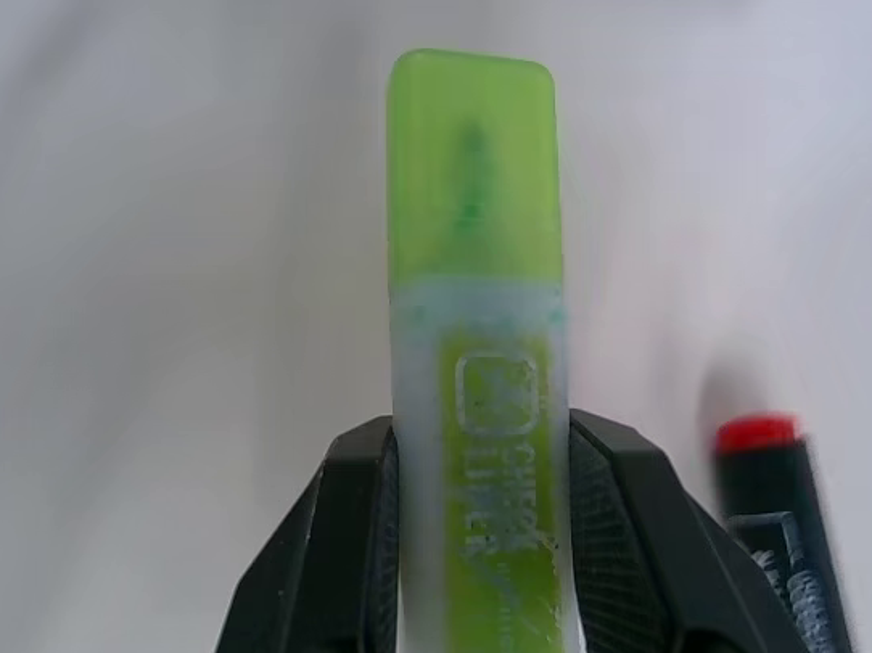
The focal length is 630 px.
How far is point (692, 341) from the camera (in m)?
0.151
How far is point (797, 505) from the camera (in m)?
0.136
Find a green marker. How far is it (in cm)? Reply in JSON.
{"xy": [478, 319], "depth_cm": 8.5}
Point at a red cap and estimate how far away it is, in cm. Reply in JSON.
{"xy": [765, 430], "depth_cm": 14.2}
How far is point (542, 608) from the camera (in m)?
0.084
